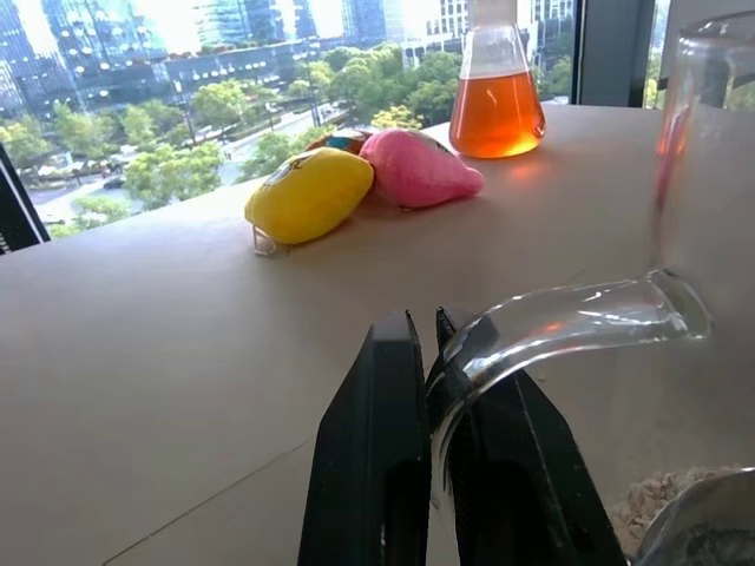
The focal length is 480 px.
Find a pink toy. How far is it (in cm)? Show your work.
Pixel: (417, 169)
Opposite edges: (367, 139), (452, 199)
Span in the image = √((452 - 367)² + (199 - 139)²) = 104 px
Real span ≈ 8.4 cm
Distance = focal length × real span / span in the image = 480 × 8.4 / 104 = 38.8 cm
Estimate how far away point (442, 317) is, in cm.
9.2
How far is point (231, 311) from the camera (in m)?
0.27
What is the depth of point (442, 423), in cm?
7.1
